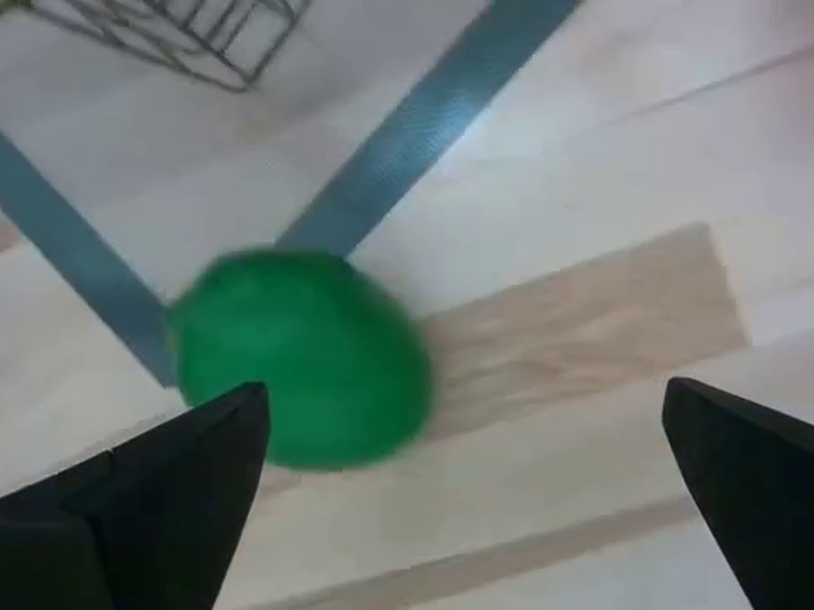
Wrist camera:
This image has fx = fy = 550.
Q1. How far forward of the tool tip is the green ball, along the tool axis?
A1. 4.4 cm.

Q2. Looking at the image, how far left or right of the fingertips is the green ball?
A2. Left: 4.2 cm.

